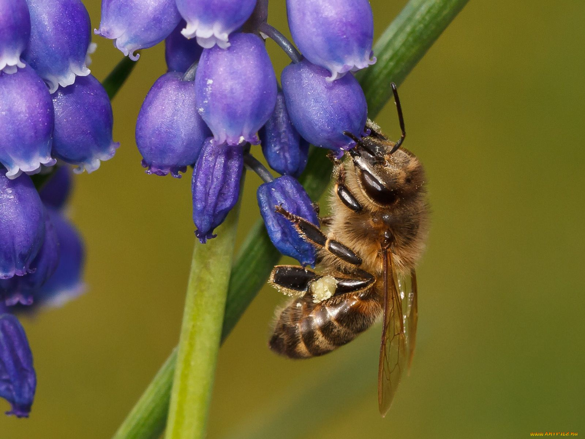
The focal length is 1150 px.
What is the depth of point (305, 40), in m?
0.05
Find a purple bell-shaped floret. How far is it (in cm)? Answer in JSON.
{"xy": [236, 89], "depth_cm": 4.6}
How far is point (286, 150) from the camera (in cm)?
5.0
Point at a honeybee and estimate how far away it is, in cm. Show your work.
Pixel: (360, 259)
Opposite edges: (381, 414), (395, 86)
Size in the image = sqrt((395 - 381)**2 + (414 - 86)**2) = 328 px
Real size ~ 1.8 cm
Distance from the camera = focal length * real size / size in the image = 1150 * 1.8 / 328 = 6.3 cm
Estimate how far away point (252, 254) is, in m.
0.05
